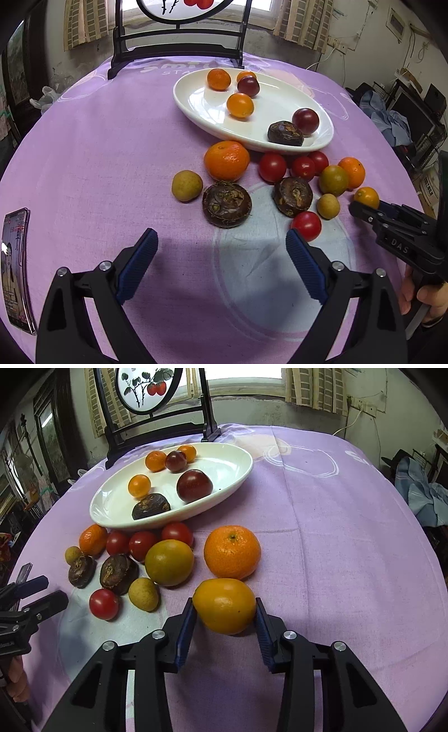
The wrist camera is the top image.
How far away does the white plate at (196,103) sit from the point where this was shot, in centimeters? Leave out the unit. 23.9
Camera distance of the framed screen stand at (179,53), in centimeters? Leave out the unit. 35.7
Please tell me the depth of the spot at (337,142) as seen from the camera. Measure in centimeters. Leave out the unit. 25.6
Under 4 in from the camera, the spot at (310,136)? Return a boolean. false
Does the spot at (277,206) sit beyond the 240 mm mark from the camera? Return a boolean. false
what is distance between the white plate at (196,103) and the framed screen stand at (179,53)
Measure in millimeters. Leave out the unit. 272
